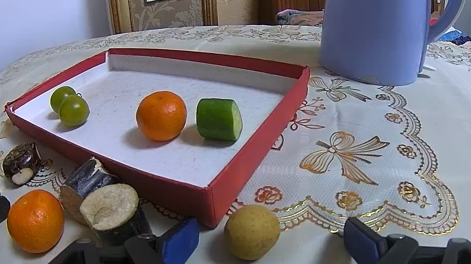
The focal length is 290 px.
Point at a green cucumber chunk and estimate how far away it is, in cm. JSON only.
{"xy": [218, 116], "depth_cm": 21.3}
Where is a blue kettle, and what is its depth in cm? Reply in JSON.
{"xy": [378, 31], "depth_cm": 31.0}
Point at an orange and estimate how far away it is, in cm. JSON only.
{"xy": [162, 111], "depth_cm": 21.3}
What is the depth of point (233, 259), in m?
0.147
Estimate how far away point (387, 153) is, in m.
0.219
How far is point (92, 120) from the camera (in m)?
0.264
